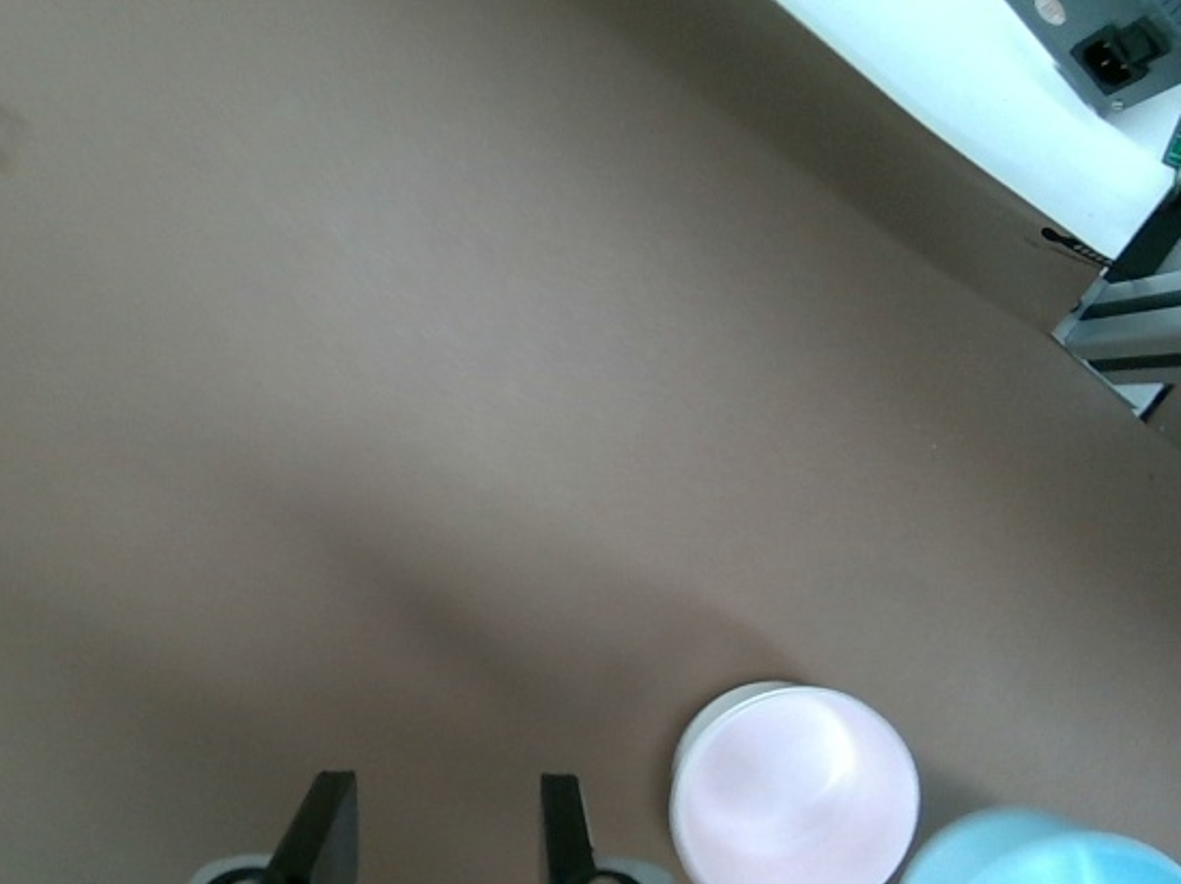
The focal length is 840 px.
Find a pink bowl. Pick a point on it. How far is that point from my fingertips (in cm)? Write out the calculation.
Where the fingertips would meet: pixel (447, 819), depth ≈ 16.4 cm
Pink bowl: pixel (794, 801), depth ≈ 43.4 cm
Forward = object depth - fingertip depth = 43.4 - 16.4 = 27.0 cm
Right of the fingertips ≈ 16.5 cm
Down from the fingertips ≈ 9.3 cm
Distance = √(forward² + right² + down²) = √(27.0² + 16.5² + 9.3²) = 33.0 cm
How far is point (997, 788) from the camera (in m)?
0.46
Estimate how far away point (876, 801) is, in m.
0.42
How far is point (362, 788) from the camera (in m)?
0.44
